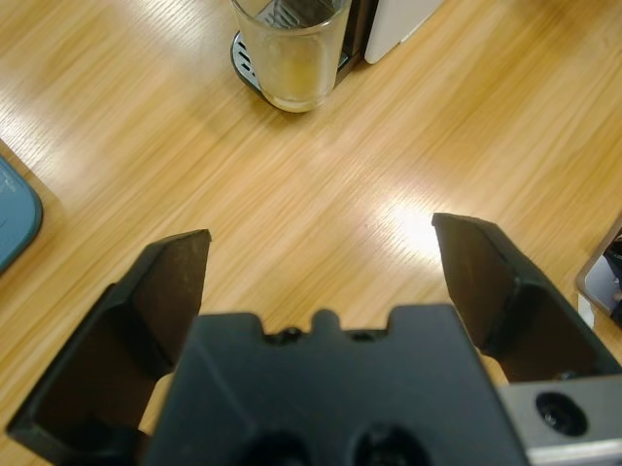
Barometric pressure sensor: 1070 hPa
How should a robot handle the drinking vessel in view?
Grip it gently around its sides and keep it upright, since it could break or spill.

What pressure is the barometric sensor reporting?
The barometric sensor is reporting 1070 hPa.

Which one is deeper in the image, the point @ 293,86 or the point at 161,211?
The point at 161,211.

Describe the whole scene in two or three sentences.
A dark gripper with two open fingers hovers over a light wooden surface that reflects some light. A clear glass stands on a slotted base near the top, and a blue object with a rounded corner is partly visible at the left edge. Another object is partly in view at the right edge.

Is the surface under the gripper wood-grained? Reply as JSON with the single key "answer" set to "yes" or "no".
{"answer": "yes"}

